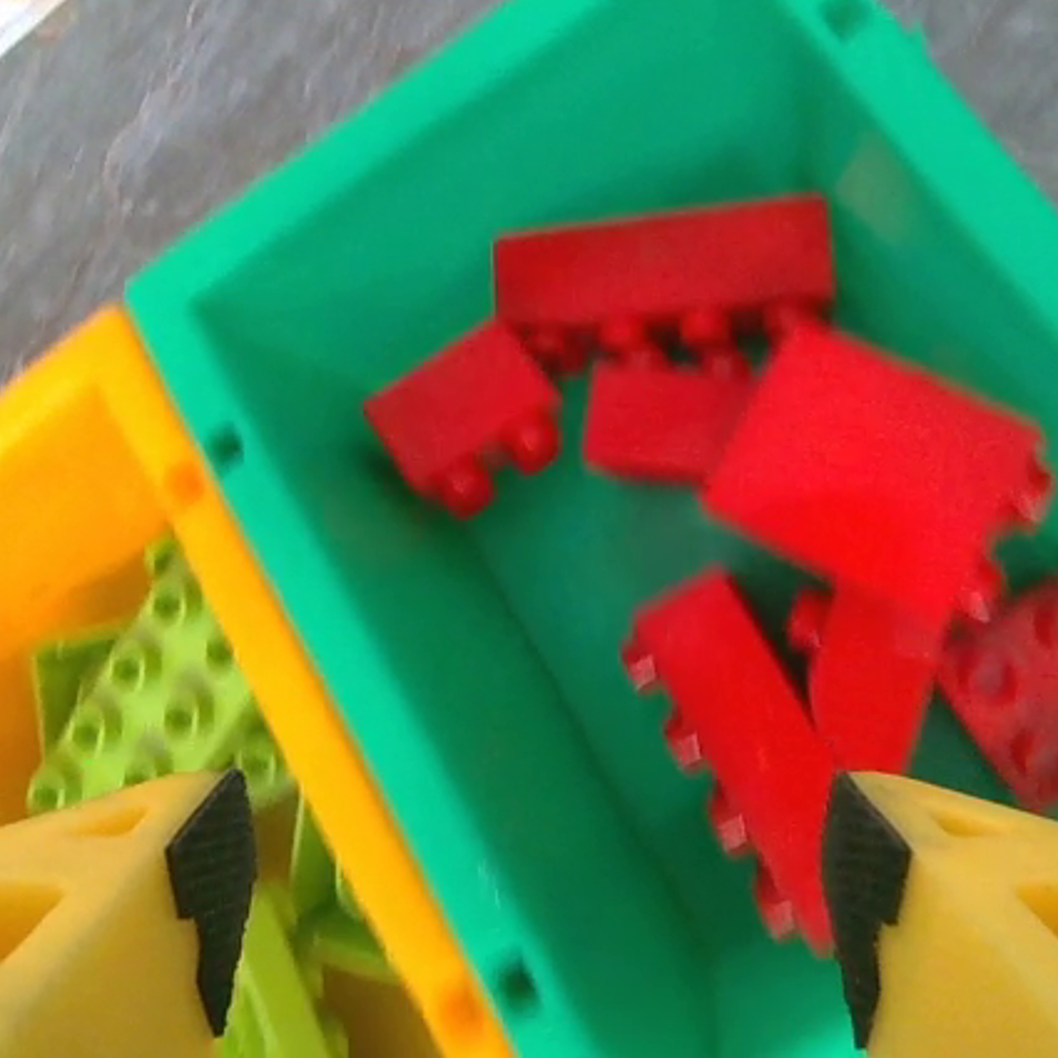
Were the small red lego @ (x=481, y=399) and the long red lego @ (x=880, y=474) swapped, would the camera then see the small red lego @ (x=481, y=399) to the left or right of the long red lego @ (x=880, y=474)? -> Right.
If x were measured leftward from the right edge, which of the green container @ (x=703, y=60) and the image centre would have the higher x, the centre or the object? -> The centre.
To shift a zoomed-in viewing window from the small red lego @ (x=481, y=399) over to the long red lego @ (x=880, y=474), would the window move left or right? -> Right.
